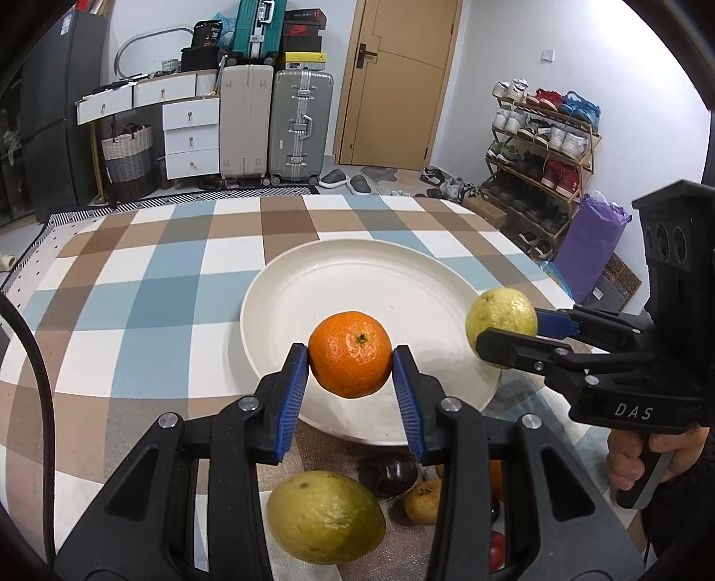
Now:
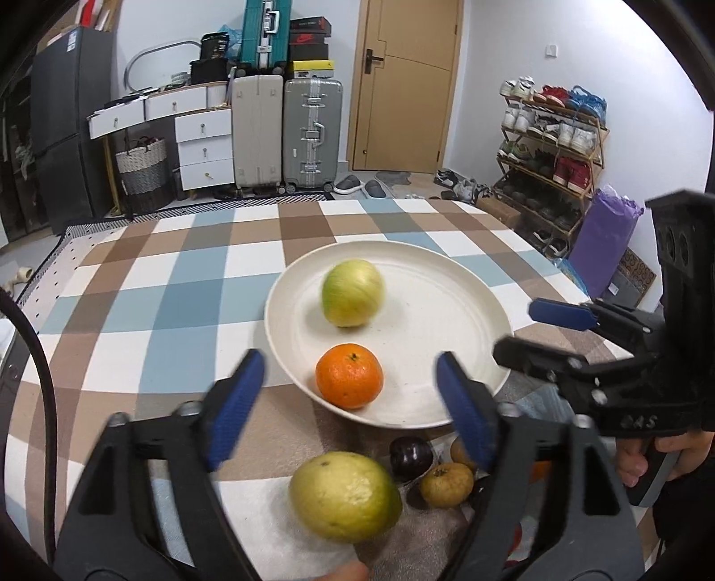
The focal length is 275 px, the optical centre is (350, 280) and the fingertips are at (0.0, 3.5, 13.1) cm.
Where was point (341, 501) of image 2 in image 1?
[321, 526]
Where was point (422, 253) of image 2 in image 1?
[407, 253]
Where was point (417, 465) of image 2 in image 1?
[401, 482]
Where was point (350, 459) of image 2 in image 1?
[330, 480]
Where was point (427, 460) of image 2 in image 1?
[411, 477]
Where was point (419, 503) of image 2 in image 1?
[403, 520]
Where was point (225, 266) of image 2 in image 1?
[203, 261]
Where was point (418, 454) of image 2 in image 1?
[402, 471]
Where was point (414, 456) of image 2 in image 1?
[398, 474]
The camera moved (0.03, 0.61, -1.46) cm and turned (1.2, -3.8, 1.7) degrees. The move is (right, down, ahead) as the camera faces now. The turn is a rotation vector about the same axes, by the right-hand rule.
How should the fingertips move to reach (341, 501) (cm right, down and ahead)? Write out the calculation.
Same point in image 1: (321, 526)
Lens distortion: too large to triangulate
Depth ≈ 9.3 cm
Right of the camera ≈ -0.4 cm
Down from the camera ≈ 9.8 cm
From the fingertips = (right, down, depth) - fingertips = (-0.4, 9.8, 9.3) - (0.0, 3.5, 13.1) = (-0.4, 6.3, -3.8) cm
If I closed now, would that point be between the fingertips? no
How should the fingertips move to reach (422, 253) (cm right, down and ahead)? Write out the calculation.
Same point in image 1: (407, 253)
Lens distortion: small
Corrected for the turn = (407, 253) rotated by (-1.2, 3.8, -1.7) degrees = (425, 256)
Parallax in x = 425 - 422 = 3 px, too small to triangulate
Depth ≈ 28.4 cm
Right of the camera ≈ 7.6 cm
Down from the camera ≈ -2.9 cm
From the fingertips = (right, down, depth) - fingertips = (7.6, -2.9, 28.4) - (0.0, 3.5, 13.1) = (7.6, -6.4, 15.3) cm
If I closed now, would that point be between the fingertips? no
